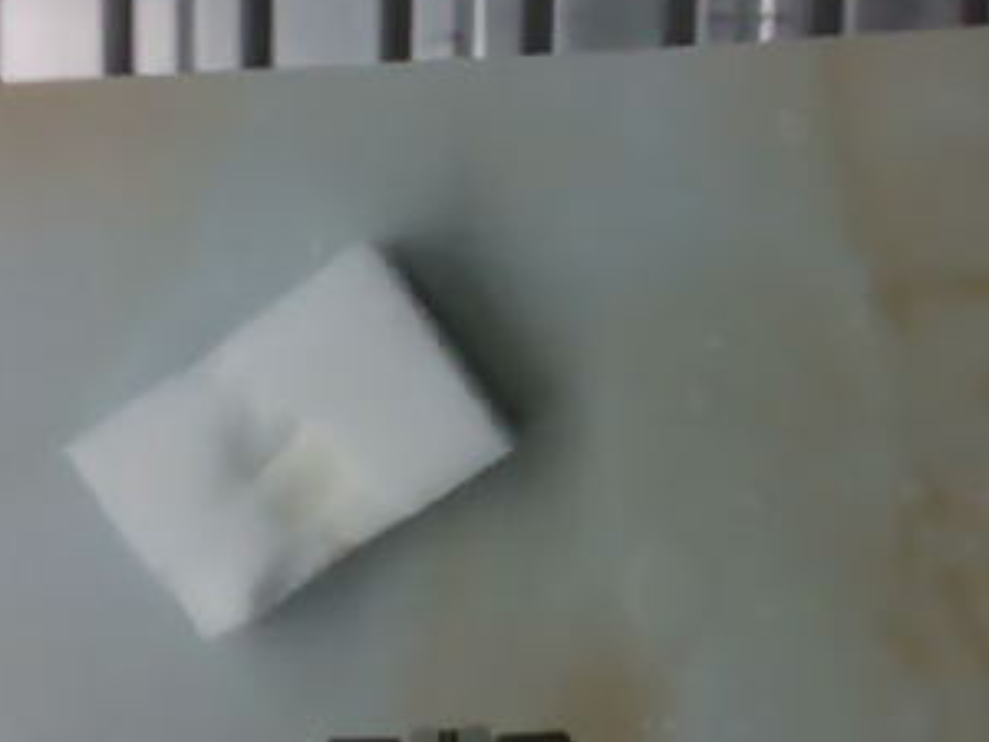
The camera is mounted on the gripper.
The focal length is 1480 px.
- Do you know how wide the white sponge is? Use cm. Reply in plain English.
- Side to side, the width of the white sponge is about 6.5 cm.
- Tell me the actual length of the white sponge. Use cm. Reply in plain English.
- Tip to tip, the white sponge measures about 10.0 cm.
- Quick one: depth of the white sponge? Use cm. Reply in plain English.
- In this image, the depth of the white sponge is roughly 39.8 cm.
